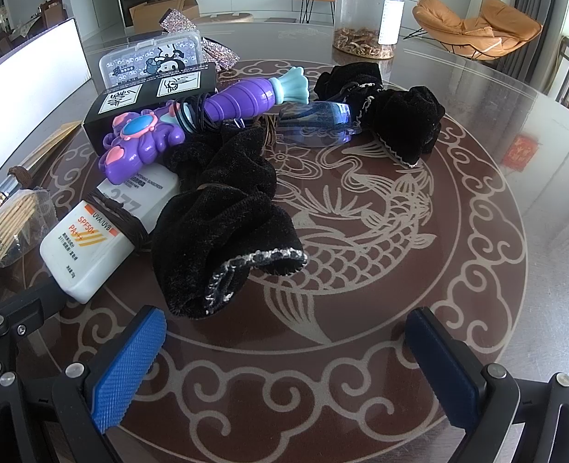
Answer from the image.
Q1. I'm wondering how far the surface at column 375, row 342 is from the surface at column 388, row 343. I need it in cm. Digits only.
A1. 0.5

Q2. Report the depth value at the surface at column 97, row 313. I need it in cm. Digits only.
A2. 10.6

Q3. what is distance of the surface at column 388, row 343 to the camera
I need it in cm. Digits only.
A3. 9.8

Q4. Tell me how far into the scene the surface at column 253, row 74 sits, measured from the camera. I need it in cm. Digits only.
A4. 22.5

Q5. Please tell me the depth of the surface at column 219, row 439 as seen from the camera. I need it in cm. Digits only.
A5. 7.8

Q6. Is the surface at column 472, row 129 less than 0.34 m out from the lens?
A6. Yes.

